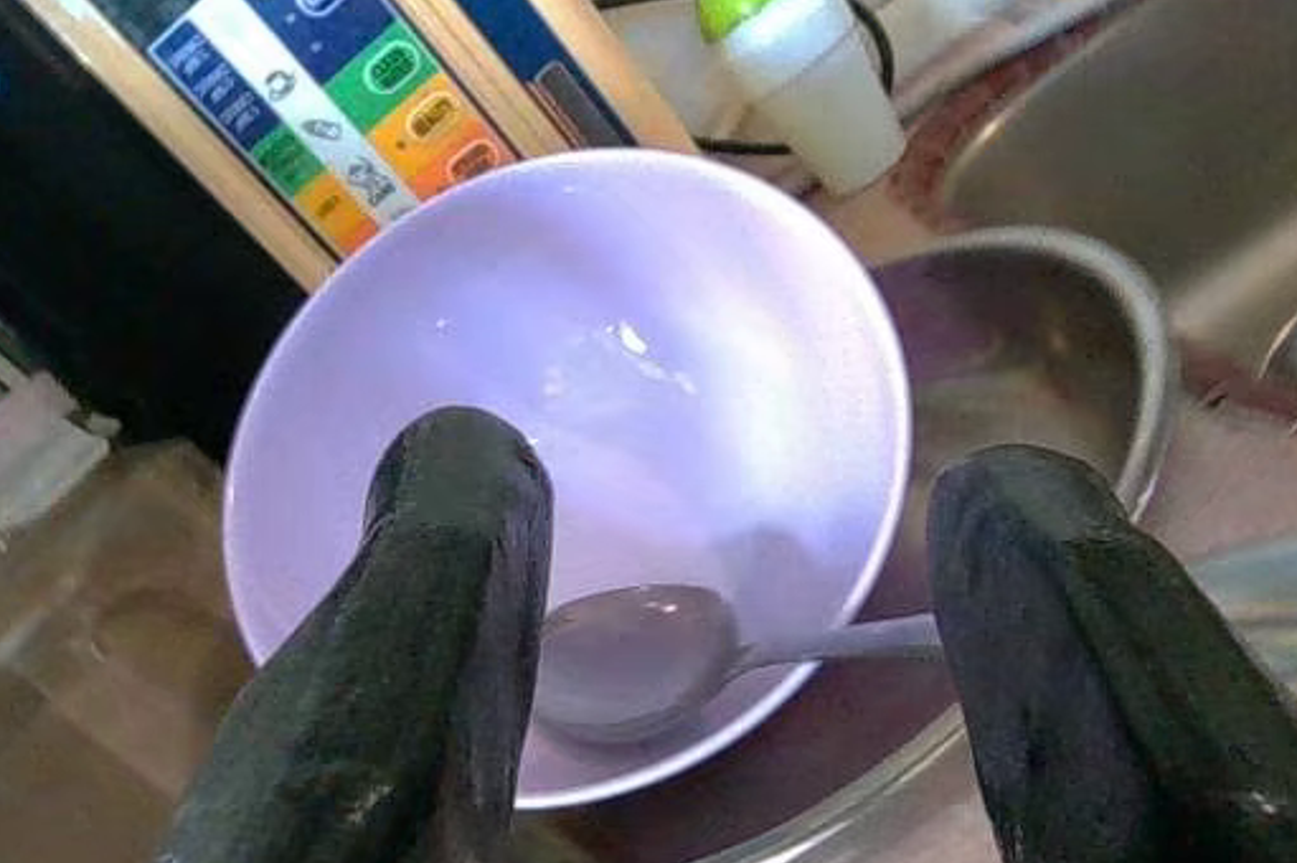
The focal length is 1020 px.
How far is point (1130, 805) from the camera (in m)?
0.06
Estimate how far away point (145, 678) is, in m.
0.25
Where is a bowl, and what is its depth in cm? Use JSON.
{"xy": [691, 349], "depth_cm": 24.6}
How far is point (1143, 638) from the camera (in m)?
0.07
